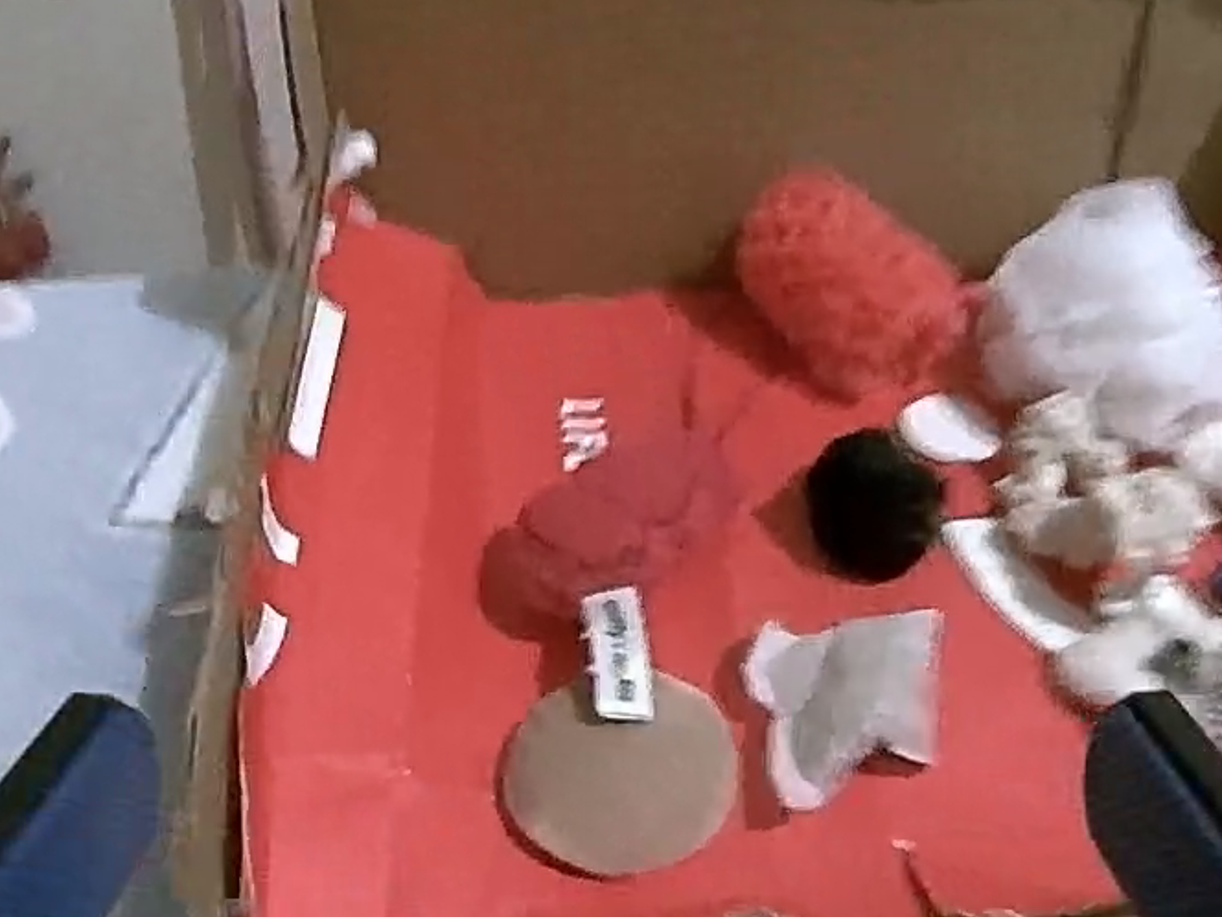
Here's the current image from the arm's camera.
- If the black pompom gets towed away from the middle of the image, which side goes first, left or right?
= right
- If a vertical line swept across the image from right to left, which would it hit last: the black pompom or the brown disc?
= the brown disc
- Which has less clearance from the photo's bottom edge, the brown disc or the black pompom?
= the brown disc
